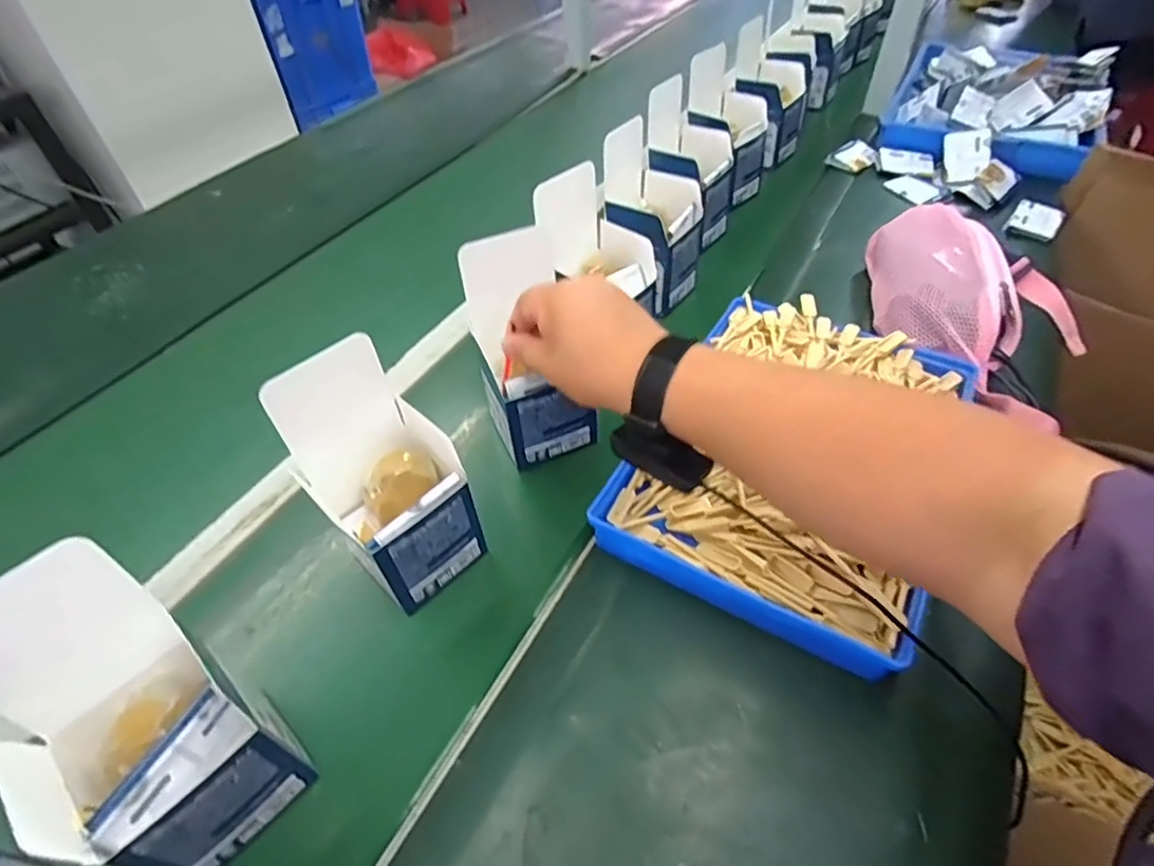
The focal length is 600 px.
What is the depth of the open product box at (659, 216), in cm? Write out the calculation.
Edges: (609, 132), (693, 289)
Physical span ≈ 19.7 cm
Apparent span = √((693 - 609)² + (289 - 132)²) = 178 px
Depth = focal length · physical span / apparent span = 600 · 19.7 / 178 = 66.4 cm
